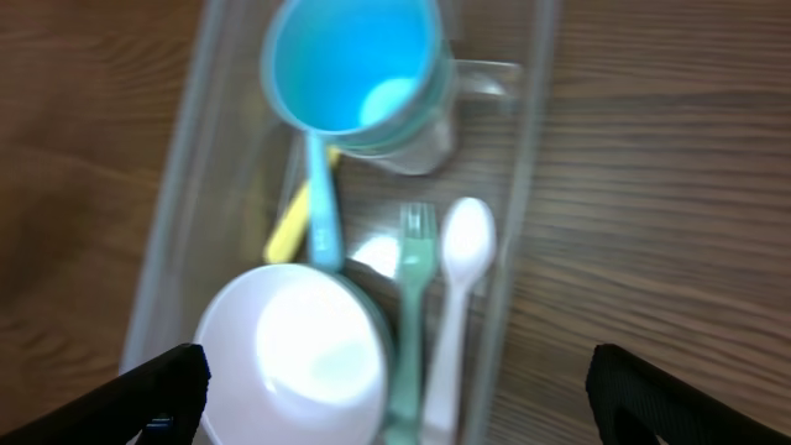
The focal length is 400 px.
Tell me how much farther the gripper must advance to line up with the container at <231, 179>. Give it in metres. 0.238m ahead.
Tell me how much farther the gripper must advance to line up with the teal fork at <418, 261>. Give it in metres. 0.166m ahead.
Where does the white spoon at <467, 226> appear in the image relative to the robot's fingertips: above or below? The white spoon at <467, 226> appears above the robot's fingertips in the image.
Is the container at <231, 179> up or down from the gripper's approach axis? Shift down.
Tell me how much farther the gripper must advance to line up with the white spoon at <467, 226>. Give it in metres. 0.169m ahead.
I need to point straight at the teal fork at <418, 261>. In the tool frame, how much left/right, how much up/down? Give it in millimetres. Move the gripper 17mm right and 68mm down.
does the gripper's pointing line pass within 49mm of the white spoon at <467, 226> No.
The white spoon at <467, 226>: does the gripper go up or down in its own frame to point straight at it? Shift down.
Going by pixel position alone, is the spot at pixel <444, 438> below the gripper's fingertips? Yes.
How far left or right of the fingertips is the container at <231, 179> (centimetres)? 13.2cm left or so.
